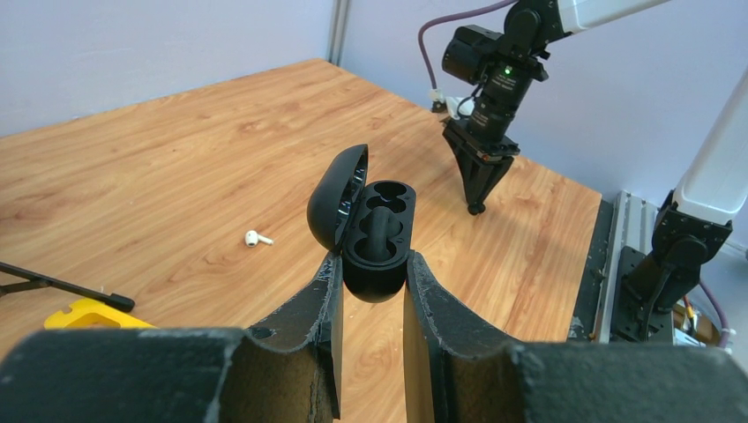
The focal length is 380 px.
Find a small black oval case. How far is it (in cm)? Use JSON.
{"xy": [359, 213], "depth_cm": 14.0}
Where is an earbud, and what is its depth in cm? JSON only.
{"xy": [253, 237], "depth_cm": 43.8}
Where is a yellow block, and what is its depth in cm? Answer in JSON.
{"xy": [92, 313], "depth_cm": 32.2}
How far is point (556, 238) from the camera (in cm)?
58.4
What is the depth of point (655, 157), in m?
0.710
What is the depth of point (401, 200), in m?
0.153
